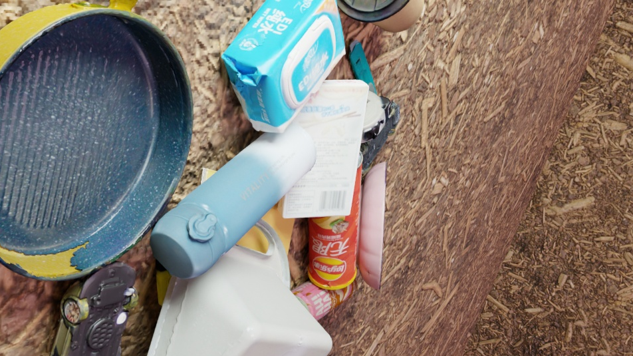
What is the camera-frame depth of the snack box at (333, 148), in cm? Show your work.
Edge pixels: (336, 79), (313, 217)
Real span across the line of sight ≈ 15.7 cm
Apparent span = √((336 − 313)² + (217 − 79)²) = 140 px
Focal length ≈ 610 px
Distance from the camera = focal length × real span / apparent span = 610 × 15.7 / 140 = 68.4 cm
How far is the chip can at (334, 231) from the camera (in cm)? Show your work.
Edge pixels: (360, 153), (352, 282)
Real span across the line of sight ≈ 17.4 cm
Apparent span = √((360 − 352)² + (282 − 153)²) = 129 px
Distance from the camera = focal length × real span / apparent span = 610 × 17.4 / 129 = 82.3 cm
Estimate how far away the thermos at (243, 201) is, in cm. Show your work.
Edge pixels: (163, 266), (304, 130)
Real span across the line of sight ≈ 18.8 cm
Apparent span = √((304 − 163)² + (266 − 130)²) = 196 px
Distance from the camera = focal length × real span / apparent span = 610 × 18.8 / 196 = 58.5 cm
